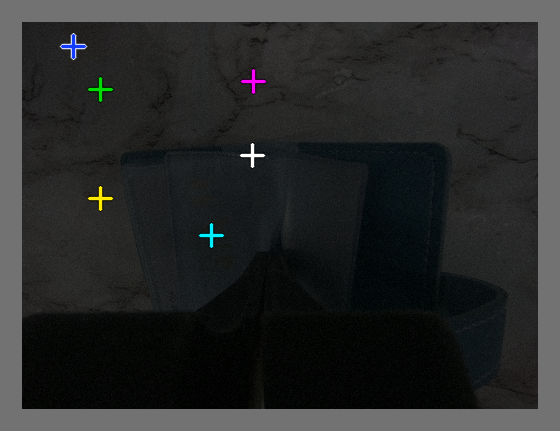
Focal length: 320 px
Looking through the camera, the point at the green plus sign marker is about 16 cm away.
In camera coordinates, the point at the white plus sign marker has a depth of 13 cm.
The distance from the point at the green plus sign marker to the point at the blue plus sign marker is 2 cm.
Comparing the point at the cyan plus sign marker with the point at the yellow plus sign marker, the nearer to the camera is the point at the cyan plus sign marker.
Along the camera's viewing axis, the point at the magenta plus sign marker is 14 cm out.
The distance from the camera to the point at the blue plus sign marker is 15 cm.
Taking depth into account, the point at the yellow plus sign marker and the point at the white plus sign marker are 10 cm apart.
